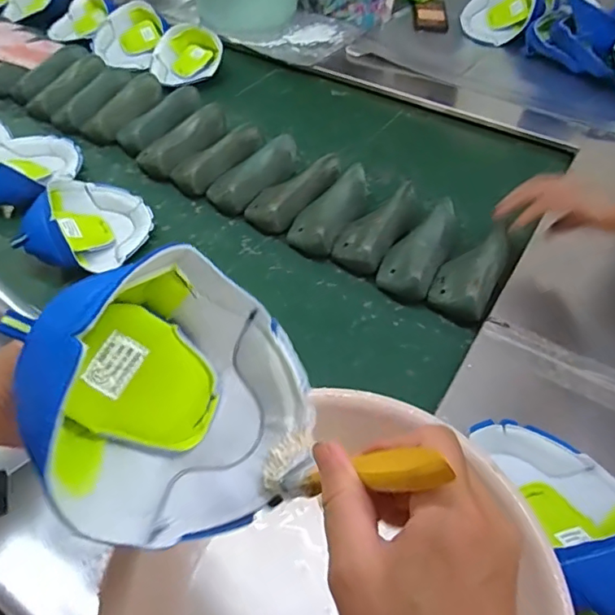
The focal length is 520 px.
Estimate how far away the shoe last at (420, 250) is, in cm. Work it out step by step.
Endpoints: (449, 197), (393, 295)
Real span ≈ 16.3 cm
Span in the image = √((449 − 393)² + (295 − 197)²) = 113 px
Distance from the camera = focal length × real span / span in the image = 520 × 16.3 / 113 = 75.0 cm
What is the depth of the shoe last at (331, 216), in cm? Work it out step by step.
Endpoints: (361, 163), (291, 246)
Real span ≈ 17.0 cm
Span in the image = √((361 − 291)² + (246 − 163)²) = 109 px
Distance from the camera = focal length × real span / span in the image = 520 × 17.0 / 109 = 81.1 cm
